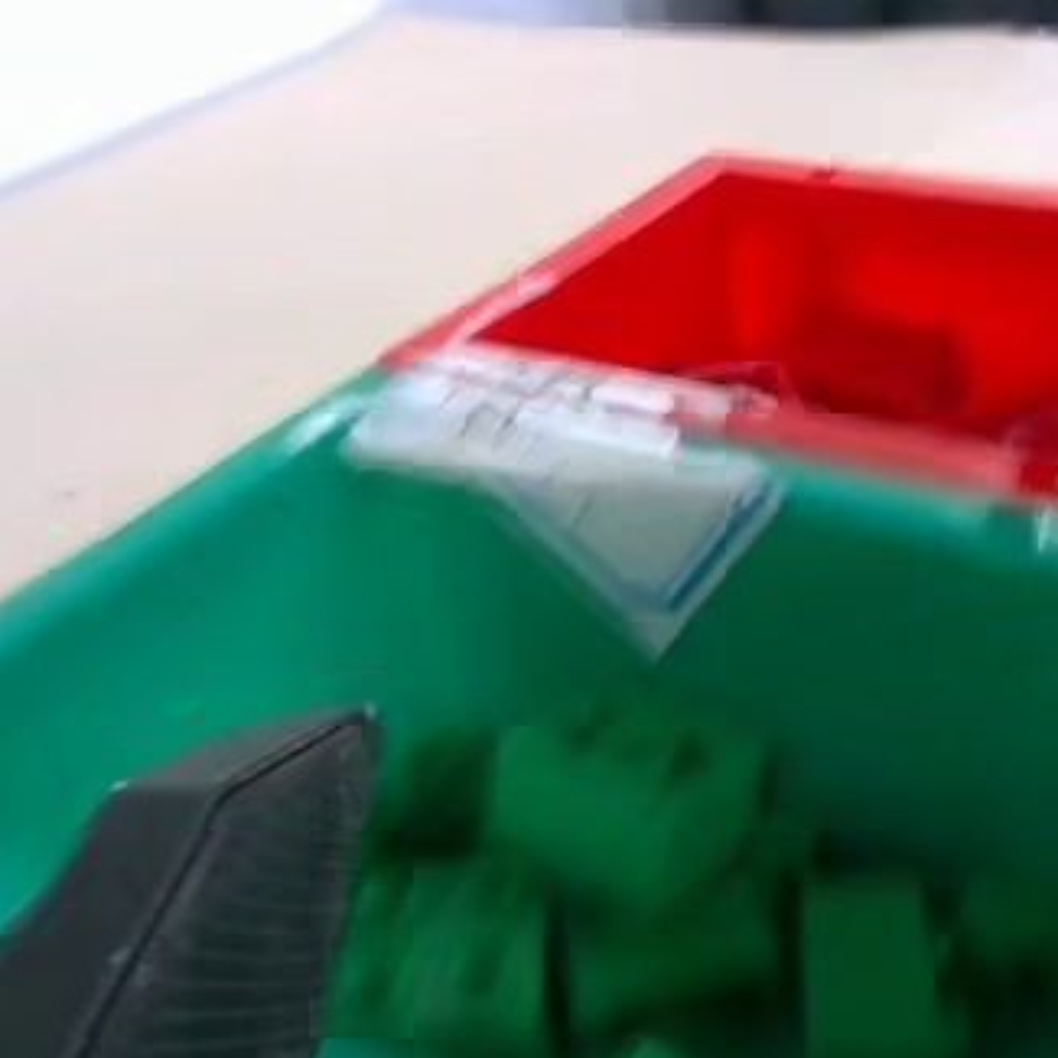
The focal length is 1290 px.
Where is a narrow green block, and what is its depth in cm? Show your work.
Pixel: (636, 968)
Opposite edges: (568, 984), (772, 928)
Size in the image = √((772 − 568)² + (984 − 928)²) = 212 px
Real size ≈ 3.2 cm
Distance from the camera = focal length × real size / size in the image = 1290 × 3.2 / 212 = 19.5 cm
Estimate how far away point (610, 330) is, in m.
0.279
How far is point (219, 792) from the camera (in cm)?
7.6
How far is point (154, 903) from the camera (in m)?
0.067
